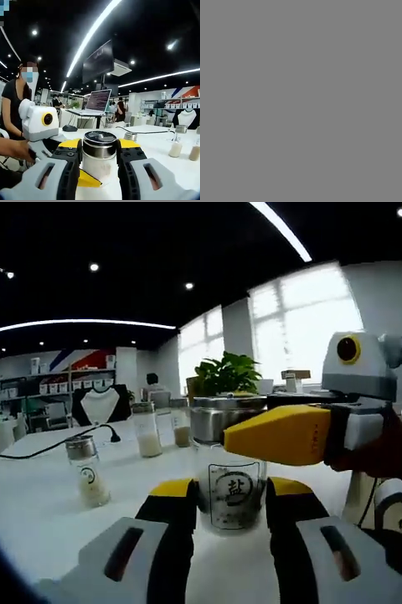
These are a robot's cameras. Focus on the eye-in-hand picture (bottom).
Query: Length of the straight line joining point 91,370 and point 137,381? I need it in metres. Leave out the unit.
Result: 1.49
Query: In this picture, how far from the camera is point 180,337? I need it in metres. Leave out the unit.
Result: 4.40
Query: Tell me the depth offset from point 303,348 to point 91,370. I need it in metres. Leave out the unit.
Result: 2.17
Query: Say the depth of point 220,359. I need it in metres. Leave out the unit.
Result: 3.31
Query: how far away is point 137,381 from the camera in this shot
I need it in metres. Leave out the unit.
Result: 5.07
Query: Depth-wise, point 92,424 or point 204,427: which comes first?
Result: point 204,427
